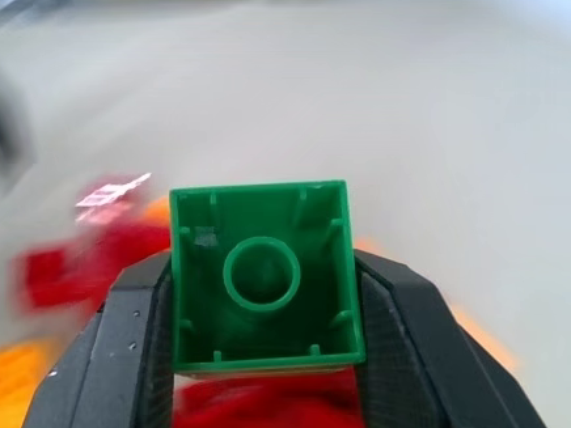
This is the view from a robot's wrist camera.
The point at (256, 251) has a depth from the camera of 8.9cm.
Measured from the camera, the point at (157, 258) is 9.0cm away.
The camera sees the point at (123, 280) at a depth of 7.9cm.
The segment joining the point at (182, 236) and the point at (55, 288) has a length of 17.9cm.
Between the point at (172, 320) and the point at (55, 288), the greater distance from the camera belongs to the point at (55, 288).
